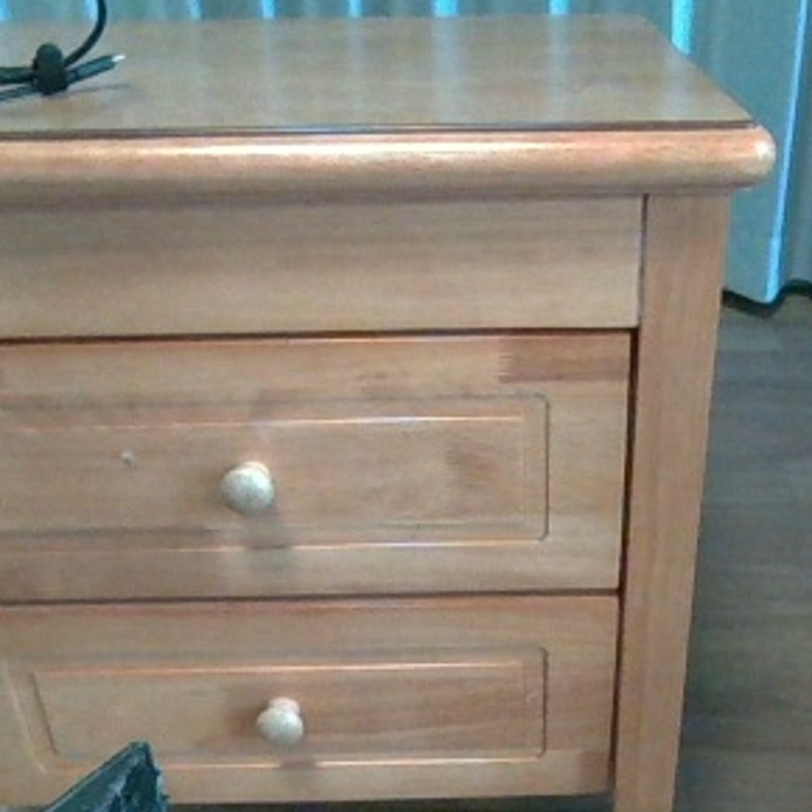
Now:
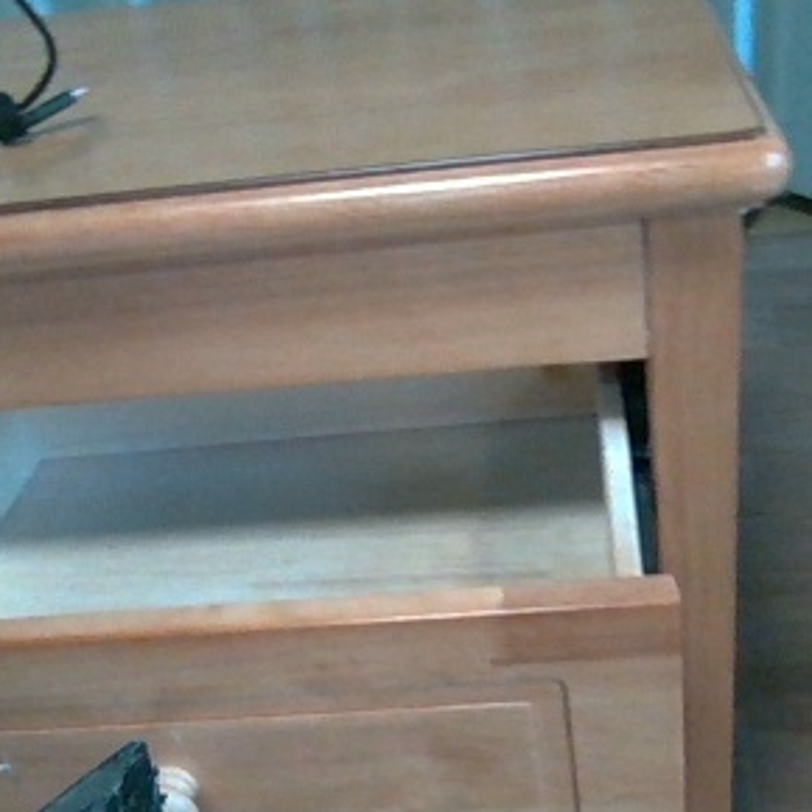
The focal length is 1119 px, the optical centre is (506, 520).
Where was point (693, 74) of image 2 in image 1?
[684, 87]
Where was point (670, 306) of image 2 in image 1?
[661, 278]
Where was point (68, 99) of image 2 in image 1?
[109, 63]
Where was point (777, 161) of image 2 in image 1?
[765, 150]
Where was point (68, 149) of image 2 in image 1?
[109, 103]
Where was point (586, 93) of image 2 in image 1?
[592, 93]
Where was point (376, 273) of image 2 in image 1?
[401, 226]
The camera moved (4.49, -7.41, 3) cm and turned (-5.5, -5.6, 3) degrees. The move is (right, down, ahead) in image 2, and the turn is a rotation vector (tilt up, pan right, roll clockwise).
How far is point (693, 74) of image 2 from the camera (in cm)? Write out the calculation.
Match in image 1: (684, 87)
Lens distortion: small
Without the rotation = (684, 87) rotated by (5.5, 5.6, -3) degrees = (781, -65)
Disparity in y = -65 − 74 = -139 px
Pixels from centre = -65 − 520 = -585 px
Depth = (focal length × move down − pixels from centre × move ahead) / disparity = (1119 × (-7.41) − (-585) × 3) / (-139) = (-8291.79 − (-1755)) / (-139) = -6536.79 / (-139) = 47.0 cm
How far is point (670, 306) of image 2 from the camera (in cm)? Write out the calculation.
Match in image 1: (661, 278)
Lens distortion: small
Without the rotation = (661, 278) rotated by (5.5, 5.6, -3) degrees = (764, 146)
Disparity in y = 146 − 306 = -160 px
Pixels from centre = 146 − 520 = -374 px
Depth = (focal length × move down − pixels from centre × move ahead) / disparity = (1119 × (-7.41) − (-374) × 3) / (-160) = (-8291.79 − (-1122)) / (-160) = -7169.79 / (-160) = 44.8 cm
